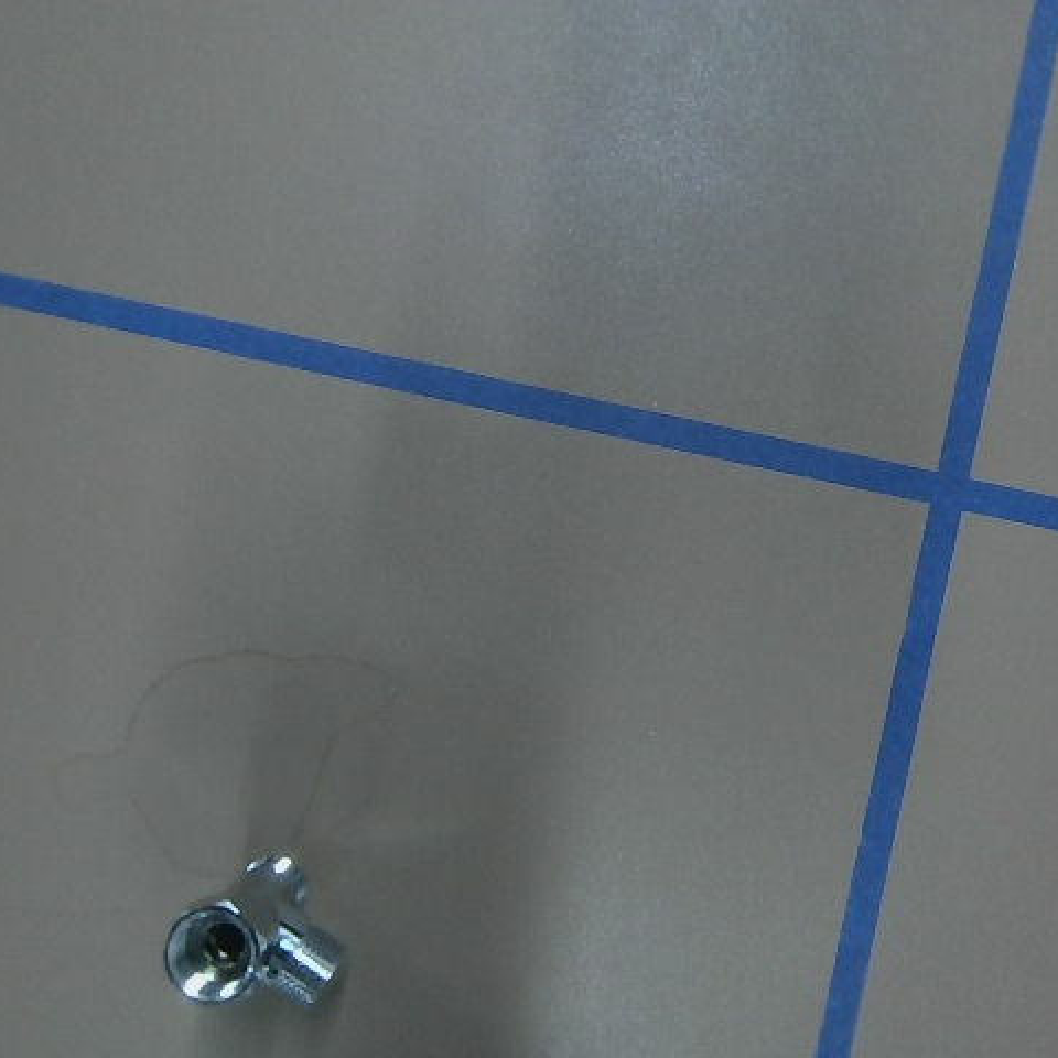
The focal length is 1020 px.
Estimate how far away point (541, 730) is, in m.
0.316
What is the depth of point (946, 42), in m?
0.324
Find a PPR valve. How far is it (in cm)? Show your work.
Pixel: (245, 942)
Opposite edges: (194, 1000), (303, 918)
Apparent size = √((303 − 194)² + (1000 − 918)²) = 136 px
Real size ≈ 3.8 cm
Distance = focal length × real size ÷ apparent size = 1020 × 3.8 ÷ 136 = 28.5 cm
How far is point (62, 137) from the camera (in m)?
0.326
